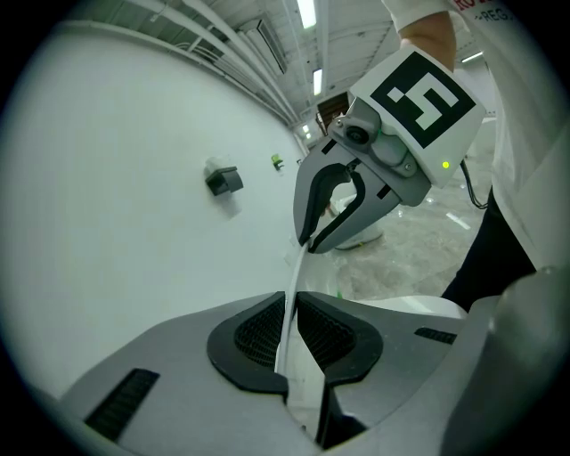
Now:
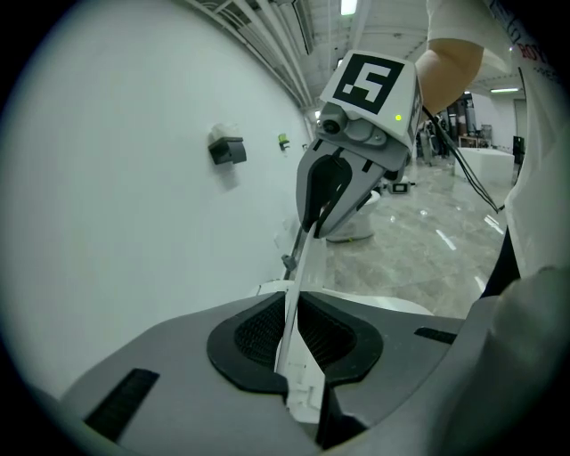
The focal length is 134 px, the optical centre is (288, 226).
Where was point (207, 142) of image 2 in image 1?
[204, 176]
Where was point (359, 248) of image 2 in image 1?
[371, 250]
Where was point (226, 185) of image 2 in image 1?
[227, 214]
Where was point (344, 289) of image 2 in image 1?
[363, 295]
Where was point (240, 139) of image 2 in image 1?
[234, 168]
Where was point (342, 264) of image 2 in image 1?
[357, 270]
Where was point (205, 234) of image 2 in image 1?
[213, 263]
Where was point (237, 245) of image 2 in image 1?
[246, 269]
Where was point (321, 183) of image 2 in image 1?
moved
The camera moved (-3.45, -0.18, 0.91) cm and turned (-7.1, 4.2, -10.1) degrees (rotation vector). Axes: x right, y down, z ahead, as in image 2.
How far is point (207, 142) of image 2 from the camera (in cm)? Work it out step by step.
Same point in image 1: (204, 176)
Lens distortion: too large to triangulate
Estimated depth ≈ 53.8 cm
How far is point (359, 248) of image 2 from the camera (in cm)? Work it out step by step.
Same point in image 1: (371, 250)
Lens distortion: too large to triangulate
Estimated depth ≈ 119.9 cm
